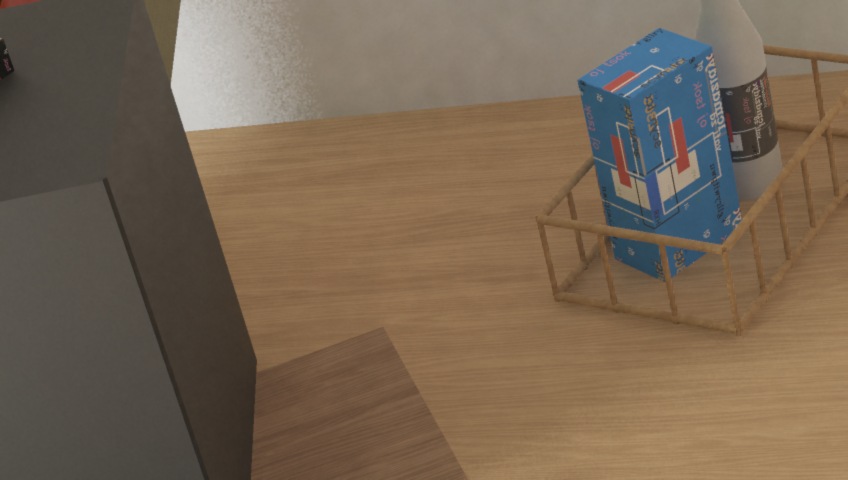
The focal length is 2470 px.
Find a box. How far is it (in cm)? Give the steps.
Location: (661, 148)
Opposite edges: (640, 39), (674, 236)
Size in the image = sqrt((674 - 640)**2 + (236 - 39)**2) = 200 px
Actual size ~ 16.6 cm
Depth = focal length * actual size / size in the image = 2470 * 16.6 / 200 = 205.0 cm
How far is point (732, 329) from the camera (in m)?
1.981
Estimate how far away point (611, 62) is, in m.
2.022
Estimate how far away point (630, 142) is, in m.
1.997
